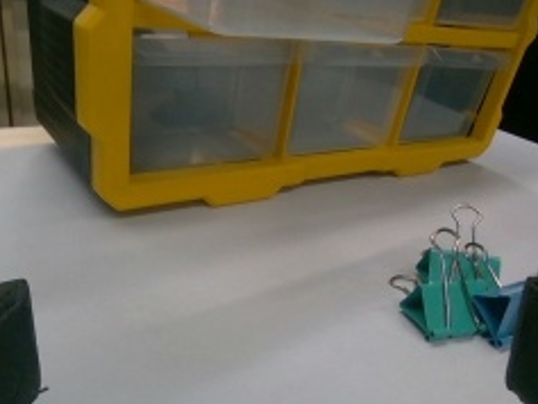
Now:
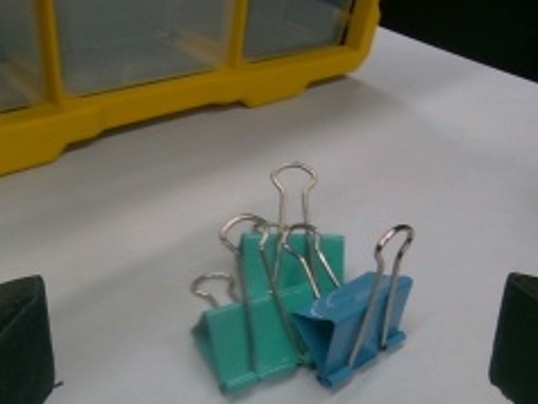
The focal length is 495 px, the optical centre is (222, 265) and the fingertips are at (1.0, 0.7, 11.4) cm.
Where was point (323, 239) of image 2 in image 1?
[488, 256]
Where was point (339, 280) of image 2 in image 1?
[500, 284]
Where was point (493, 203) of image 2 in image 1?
out of view
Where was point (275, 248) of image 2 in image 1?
[457, 257]
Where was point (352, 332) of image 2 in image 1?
[519, 309]
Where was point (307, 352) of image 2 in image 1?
[484, 324]
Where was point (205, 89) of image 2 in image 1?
[371, 159]
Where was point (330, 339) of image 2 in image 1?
[505, 310]
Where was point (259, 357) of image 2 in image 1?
[453, 319]
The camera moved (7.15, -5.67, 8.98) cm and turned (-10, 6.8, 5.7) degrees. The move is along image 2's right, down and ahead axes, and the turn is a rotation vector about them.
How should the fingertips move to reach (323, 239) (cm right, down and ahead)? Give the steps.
In image 1: (488, 256)
Lens distortion: small
Without the rotation = (488, 256) rotated by (10, -6.8, -5.7) degrees = (415, 148)
Disparity in x = 415 - 323 = 92 px
Pixels from centre = 415 - 222 = 193 px
Depth = (focal length * move right - pixels from centre * move ahead) / disparity = (495 * 7.15 - 193 * 8.98) / 92 = (3539.25 - 1733.14) / 92 = 1806.11 / 92 = 19.6 cm
Right of the camera = (x - centre x) * depth / focal length = (323 - 222) * 19.6 / 495 = 4.0 cm
Down from the camera = (y - centre y) * depth / focal length = (239 - 265) * 19.6 / 495 = -1.0 cm
Offset = (right, down, depth) - fingertips = (4.0, -1.0, 19.6) - (1.0, 0.7, 11.4) = (3.0, -1.7, 8.2) cm
Between the fingers? no
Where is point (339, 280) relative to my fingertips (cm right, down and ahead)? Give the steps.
In image 1: (500, 284)
Lens distortion: small
Without the rotation = (500, 284) rotated by (10, -6.8, -5.7) degrees = (426, 175)
Disparity in y = 175 - 280 = -105 px
Pixels from centre = 175 - 265 = -90 px
Depth = (focal length * move down - pixels from centre * move ahead) / disparity = (495 * (-5.67) - (-90) * 8.98) / (-105) = (-2806.65 - (-808.2)) / (-105) = -1998.45 / (-105) = 19.0 cm
Right of the camera = (x - centre x) * depth / focal length = (339 - 222) * 19.0 / 495 = 4.5 cm
Down from the camera = (y - centre y) * depth / focal length = (280 - 265) * 19.0 / 495 = 0.6 cm
Offset = (right, down, depth) - fingertips = (4.5, 0.6, 19.0) - (1.0, 0.7, 11.4) = (3.5, -0.1, 7.6) cm
Between the fingers? no
